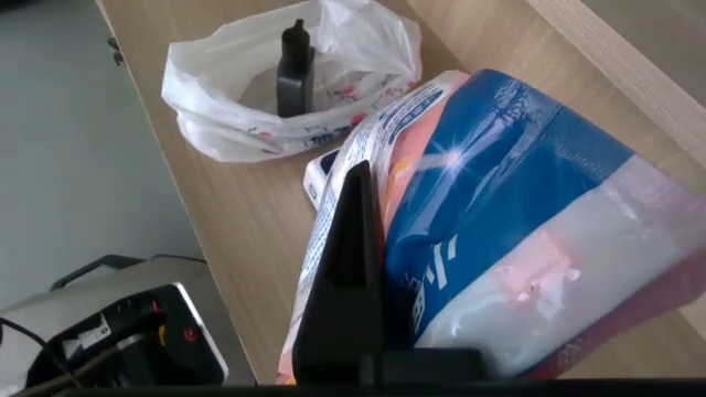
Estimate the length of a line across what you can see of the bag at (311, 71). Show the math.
Physical size: about 33.8 cm
Opposite edges: (178, 116), (419, 36)
Apparent size = sqrt((419 - 178)^2 + (116 - 36)^2) = 254 px
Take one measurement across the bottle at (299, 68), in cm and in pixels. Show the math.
Physical size: about 3.9 cm
Opposite edges: (278, 67), (312, 69)
Apparent size = sqrt((312 - 278)^2 + (69 - 67)^2) = 34 px
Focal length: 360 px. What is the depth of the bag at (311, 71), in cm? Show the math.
Distance = focal length * physical size / apparent size = 360 * 33.8 / 254 = 47.9 cm
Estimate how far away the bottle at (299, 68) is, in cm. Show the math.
Distance = focal length * physical size / apparent size = 360 * 3.9 / 34 = 41.3 cm
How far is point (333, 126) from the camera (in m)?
0.46
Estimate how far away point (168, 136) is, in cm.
46.0
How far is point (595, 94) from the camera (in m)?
0.41
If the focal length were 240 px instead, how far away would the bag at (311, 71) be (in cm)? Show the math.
Distance = focal length * physical size / apparent size = 240 * 33.8 / 254 = 31.9 cm
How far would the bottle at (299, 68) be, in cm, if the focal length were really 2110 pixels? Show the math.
Distance = focal length * physical size / apparent size = 2110 * 3.9 / 34 = 242.0 cm
